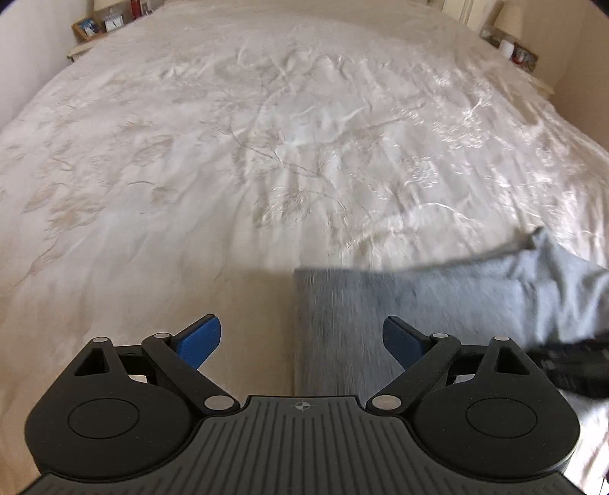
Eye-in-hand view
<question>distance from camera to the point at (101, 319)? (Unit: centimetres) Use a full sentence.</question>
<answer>In this image, the depth of the point at (101, 319) is roughly 18.6cm.</answer>
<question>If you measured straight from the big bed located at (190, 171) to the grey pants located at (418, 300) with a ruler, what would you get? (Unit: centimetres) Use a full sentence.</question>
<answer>As the crow flies, the big bed located at (190, 171) to the grey pants located at (418, 300) is 25.6cm.</answer>
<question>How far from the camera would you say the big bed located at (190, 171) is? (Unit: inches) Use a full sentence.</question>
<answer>The camera sees the big bed located at (190, 171) at a depth of 10.8in.</answer>
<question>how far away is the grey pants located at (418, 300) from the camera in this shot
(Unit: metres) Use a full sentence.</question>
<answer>The distance from the camera to the grey pants located at (418, 300) is 0.210m.</answer>
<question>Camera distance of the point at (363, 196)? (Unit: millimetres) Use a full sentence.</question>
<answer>The distance from the camera to the point at (363, 196) is 268mm.</answer>
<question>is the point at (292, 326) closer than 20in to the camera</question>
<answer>Yes</answer>
